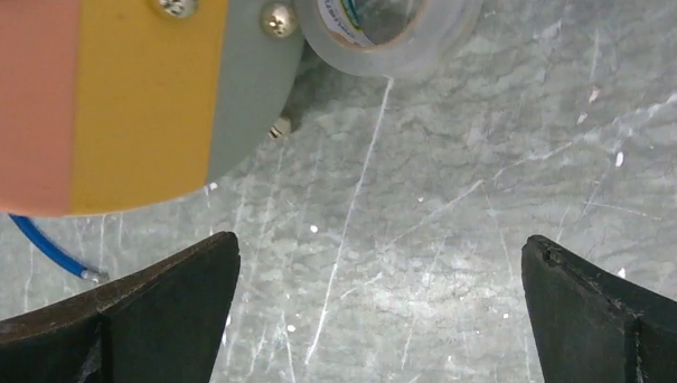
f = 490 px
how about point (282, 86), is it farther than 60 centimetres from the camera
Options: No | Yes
No
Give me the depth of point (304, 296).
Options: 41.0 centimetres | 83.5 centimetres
41.0 centimetres
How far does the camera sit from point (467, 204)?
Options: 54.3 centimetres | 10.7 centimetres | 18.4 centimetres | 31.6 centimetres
31.6 centimetres
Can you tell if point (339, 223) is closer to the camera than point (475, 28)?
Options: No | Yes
No
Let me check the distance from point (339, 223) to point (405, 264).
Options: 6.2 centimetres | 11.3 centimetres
6.2 centimetres
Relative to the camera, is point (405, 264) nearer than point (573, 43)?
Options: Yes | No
No
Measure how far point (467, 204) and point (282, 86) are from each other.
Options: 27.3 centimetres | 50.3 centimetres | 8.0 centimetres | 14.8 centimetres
14.8 centimetres
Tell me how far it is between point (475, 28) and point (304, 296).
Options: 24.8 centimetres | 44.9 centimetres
24.8 centimetres
